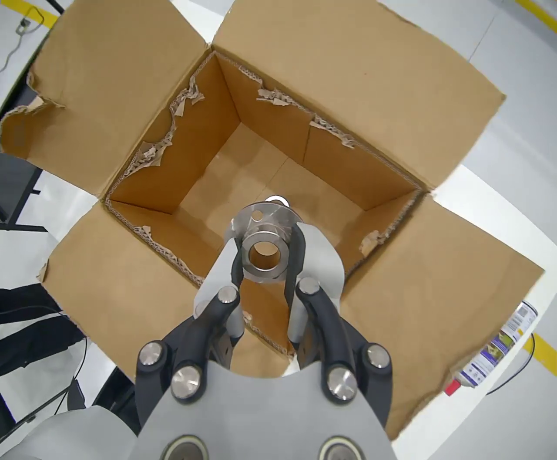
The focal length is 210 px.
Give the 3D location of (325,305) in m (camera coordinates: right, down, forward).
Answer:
(0.018, 0.026, 0.074)

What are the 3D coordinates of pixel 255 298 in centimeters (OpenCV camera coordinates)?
(-2.7, 10.4, 32.1)

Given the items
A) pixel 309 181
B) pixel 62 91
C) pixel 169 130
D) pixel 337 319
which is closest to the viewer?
pixel 337 319

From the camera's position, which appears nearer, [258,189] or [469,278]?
[469,278]

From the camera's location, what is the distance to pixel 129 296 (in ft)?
0.761

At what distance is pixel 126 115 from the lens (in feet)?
0.757

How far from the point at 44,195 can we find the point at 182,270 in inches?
19.66

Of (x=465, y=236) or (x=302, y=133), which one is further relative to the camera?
(x=302, y=133)

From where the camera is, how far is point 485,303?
0.189 meters

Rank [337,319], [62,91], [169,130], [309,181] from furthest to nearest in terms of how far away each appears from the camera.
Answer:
[309,181], [169,130], [62,91], [337,319]

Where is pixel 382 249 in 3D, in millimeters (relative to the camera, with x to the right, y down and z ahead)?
(118, 22, 228)

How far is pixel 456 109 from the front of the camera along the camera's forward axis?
0.203 m

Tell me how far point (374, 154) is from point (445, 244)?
4.64 inches

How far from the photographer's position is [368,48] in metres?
0.211

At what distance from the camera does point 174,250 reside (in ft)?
0.898

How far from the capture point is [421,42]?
7.89 inches

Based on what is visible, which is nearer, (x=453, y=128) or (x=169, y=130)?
(x=453, y=128)

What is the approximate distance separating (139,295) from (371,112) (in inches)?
12.68

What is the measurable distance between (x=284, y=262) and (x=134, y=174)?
248 millimetres

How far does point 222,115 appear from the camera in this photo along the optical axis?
0.339m

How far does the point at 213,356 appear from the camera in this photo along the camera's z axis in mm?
71

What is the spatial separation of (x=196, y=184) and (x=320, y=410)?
40.6 cm

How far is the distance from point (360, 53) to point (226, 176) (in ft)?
0.905
